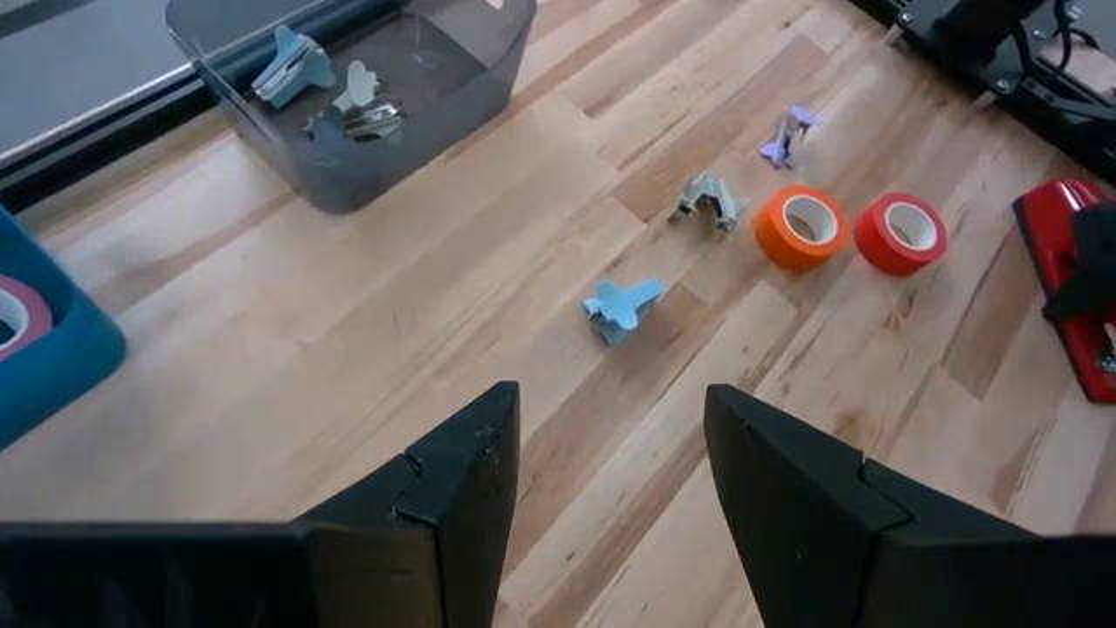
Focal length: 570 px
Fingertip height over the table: 23.7 cm
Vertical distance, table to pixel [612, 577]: 0.0 cm
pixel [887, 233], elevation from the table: 2.5 cm
